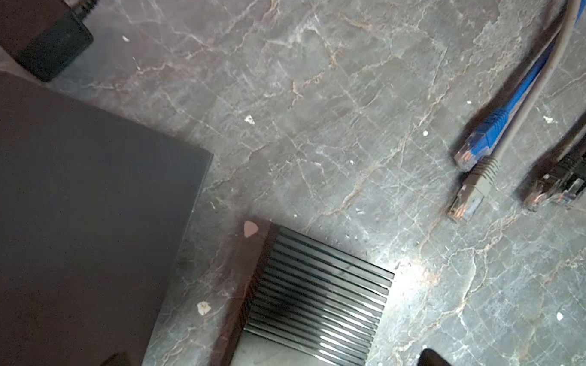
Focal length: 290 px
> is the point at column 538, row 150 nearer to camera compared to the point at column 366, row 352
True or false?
False
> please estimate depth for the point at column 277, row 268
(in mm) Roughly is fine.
141 millimetres
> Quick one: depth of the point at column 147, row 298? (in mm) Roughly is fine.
129 millimetres
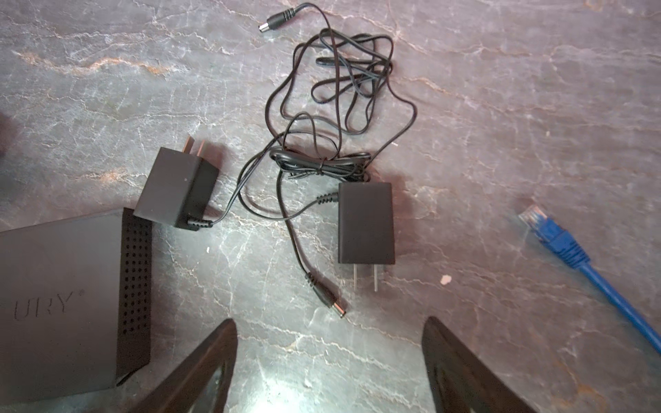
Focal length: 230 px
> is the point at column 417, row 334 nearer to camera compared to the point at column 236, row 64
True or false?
True
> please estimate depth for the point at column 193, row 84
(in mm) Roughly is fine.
210 millimetres
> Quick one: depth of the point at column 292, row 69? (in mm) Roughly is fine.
200 millimetres
